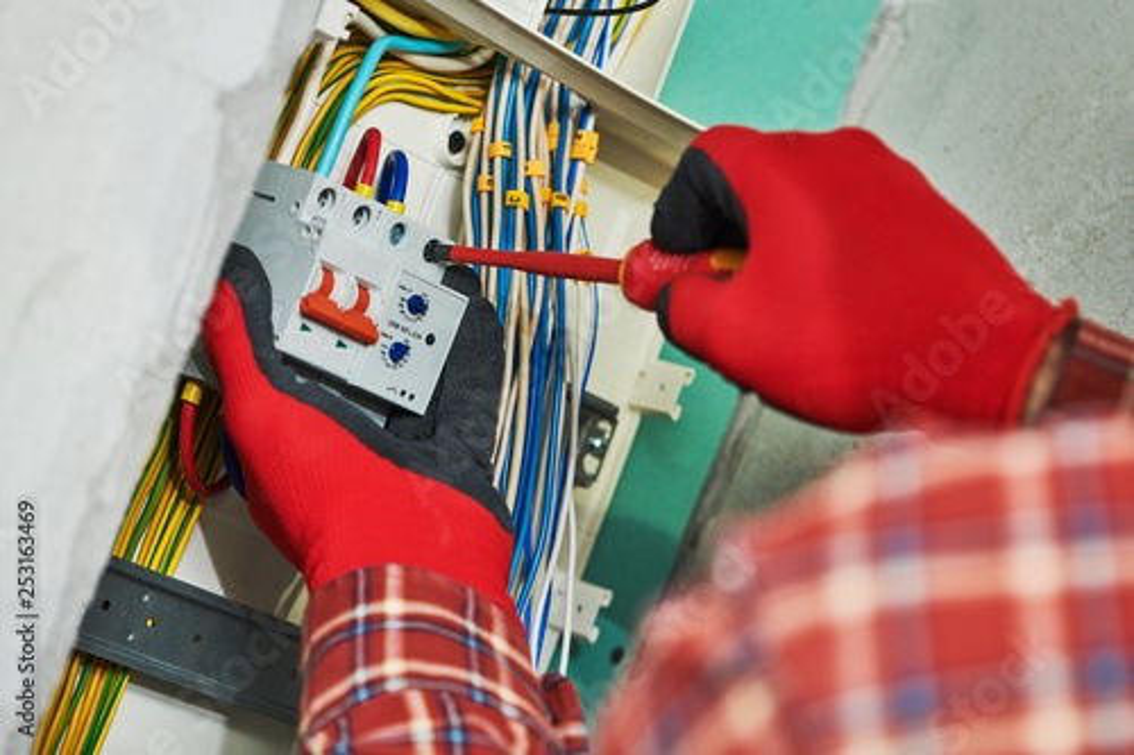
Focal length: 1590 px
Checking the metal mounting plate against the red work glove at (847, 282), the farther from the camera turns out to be the metal mounting plate.
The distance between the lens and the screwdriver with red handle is 27.0 in.
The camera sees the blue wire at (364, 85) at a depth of 31.7 in.
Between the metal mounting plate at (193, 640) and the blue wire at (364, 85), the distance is 11.5 in.
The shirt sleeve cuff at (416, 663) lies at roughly 24.4 in from the camera.
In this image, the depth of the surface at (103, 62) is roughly 23.6 in.
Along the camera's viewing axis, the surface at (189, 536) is 31.9 in out.
